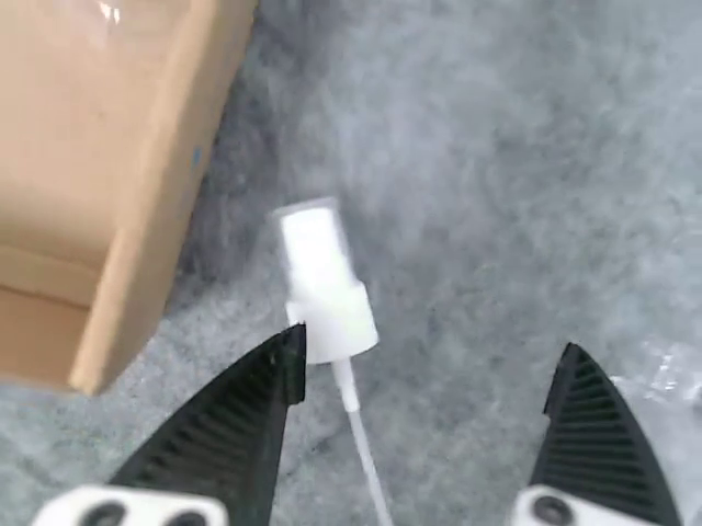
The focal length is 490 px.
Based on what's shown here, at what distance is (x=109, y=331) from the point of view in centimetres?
8.6

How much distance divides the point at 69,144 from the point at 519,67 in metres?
0.129

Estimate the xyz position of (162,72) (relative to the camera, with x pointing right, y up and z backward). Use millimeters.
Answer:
(-53, 52, -134)

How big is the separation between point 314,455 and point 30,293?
0.092 metres

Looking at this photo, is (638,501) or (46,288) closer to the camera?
(638,501)

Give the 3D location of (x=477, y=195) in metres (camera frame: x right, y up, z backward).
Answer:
(0.036, 0.021, -0.151)

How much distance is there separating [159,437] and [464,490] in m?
0.109

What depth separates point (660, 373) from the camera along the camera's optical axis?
0.168m

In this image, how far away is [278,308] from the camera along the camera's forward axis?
0.145 meters

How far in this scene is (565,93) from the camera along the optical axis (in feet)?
0.500

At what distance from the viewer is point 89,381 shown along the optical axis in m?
0.087

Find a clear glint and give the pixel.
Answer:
[671,366]

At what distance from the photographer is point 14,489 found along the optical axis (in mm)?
139

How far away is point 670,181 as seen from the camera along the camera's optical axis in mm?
161

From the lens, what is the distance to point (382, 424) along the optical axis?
15.4cm

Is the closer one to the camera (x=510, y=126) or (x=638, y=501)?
(x=638, y=501)

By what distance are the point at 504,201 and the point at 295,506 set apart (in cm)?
11.4
